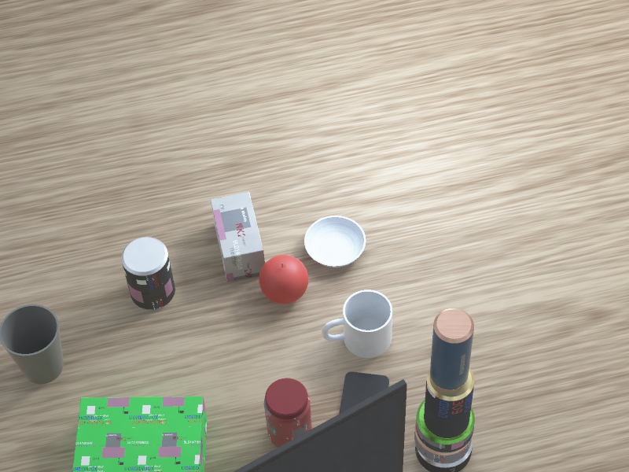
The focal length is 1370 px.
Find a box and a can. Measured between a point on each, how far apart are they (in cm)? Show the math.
Box: pixel (237, 236), depth ~ 223.3 cm
Can: pixel (148, 273), depth ~ 215.3 cm
Gap in the image plane ~ 14.8 cm
Depth gap = 223.3 - 215.3 = 8.0 cm
Straight-line distance = sqrt(gap in the image plane**2 + depth gap**2) = sqrt(14.8**2 + 8.0**2) = 16.8 cm
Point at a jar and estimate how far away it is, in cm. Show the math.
Pixel: (287, 411)
Opposite edges: (265, 414), (310, 408)
Apparent span = sqrt((310 - 265)**2 + (414 - 408)**2) = 45 px
True span ~ 6.7 cm
Distance from the camera = focal length * true span / apparent span = 1370 * 6.7 / 45 = 204.0 cm
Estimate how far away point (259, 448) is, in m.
2.09
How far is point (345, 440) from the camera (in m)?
1.68
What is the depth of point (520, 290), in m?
2.24
